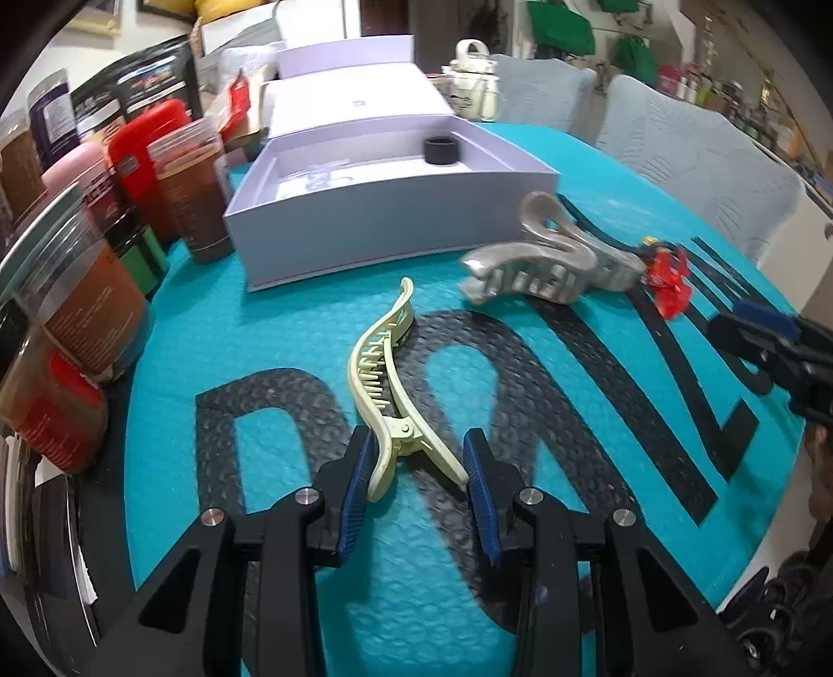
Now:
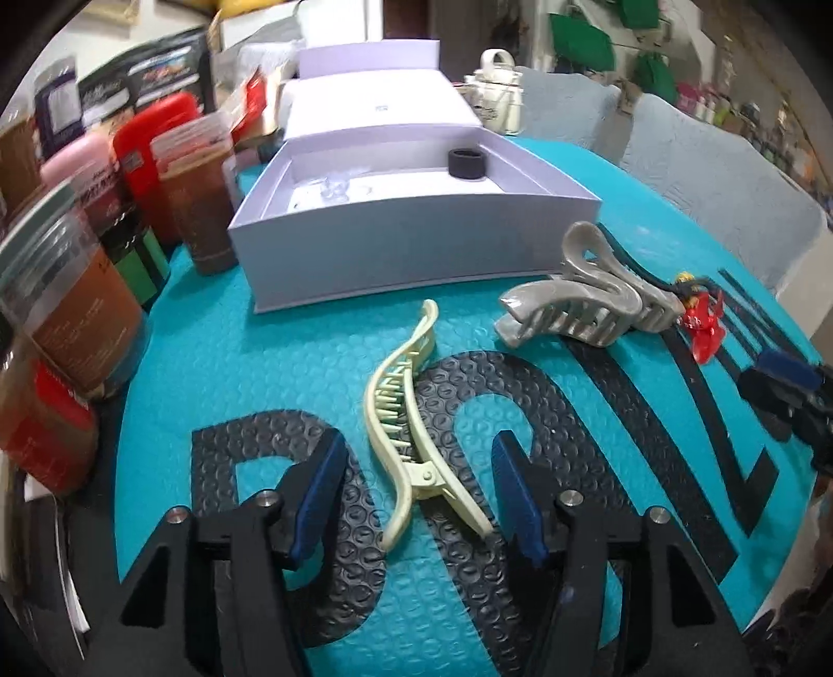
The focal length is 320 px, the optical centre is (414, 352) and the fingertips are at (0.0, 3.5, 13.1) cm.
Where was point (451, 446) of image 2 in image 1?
[422, 389]
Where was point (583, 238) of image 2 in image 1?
[541, 207]
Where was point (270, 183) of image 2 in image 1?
[258, 178]
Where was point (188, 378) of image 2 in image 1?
[190, 352]
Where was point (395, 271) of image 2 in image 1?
[375, 247]
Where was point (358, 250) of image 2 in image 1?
[339, 229]
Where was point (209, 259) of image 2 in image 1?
[205, 249]
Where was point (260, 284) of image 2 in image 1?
[254, 266]
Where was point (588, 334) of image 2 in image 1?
[549, 291]
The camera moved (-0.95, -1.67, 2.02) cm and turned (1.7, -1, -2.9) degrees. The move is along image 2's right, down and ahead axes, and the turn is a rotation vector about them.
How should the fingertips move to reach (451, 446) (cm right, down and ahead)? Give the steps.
Match in image 1: (422, 389)
Lens distortion: small
Corrected for the turn = (422, 389) rotated by (-1.7, 1, 2.9) degrees = (425, 399)
Parallax in y = 399 - 446 = -47 px
Pixels from centre = 399 - 352 = 47 px
Depth = (focal length · move down - pixels from centre · move ahead) / parallax = (320 · (-1.67) - 47 · 2.02) / (-47) = (-534.4 - 94.94) / (-47) = -629.34 / (-47) = 13.4 cm
Right of the camera ≈ 1.6 cm
Down from the camera ≈ 4.1 cm
Offset = (right, down, depth) - fingertips = (1.6, 4.1, 13.4) - (0.0, 3.5, 13.1) = (1.6, 0.6, 0.3) cm
Between the fingers? yes
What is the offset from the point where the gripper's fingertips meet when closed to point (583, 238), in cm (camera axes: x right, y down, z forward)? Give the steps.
Match in image 1: (541, 207)
Lens distortion: too large to triangulate
Depth by eye ≈ 14.3 cm
Right of the camera ≈ 8.8 cm
Down from the camera ≈ -6.0 cm
Offset = (right, down, depth) - fingertips = (8.8, -6.0, 14.3) - (0.0, 3.5, 13.1) = (8.8, -9.5, 1.2) cm
Between the fingers? no
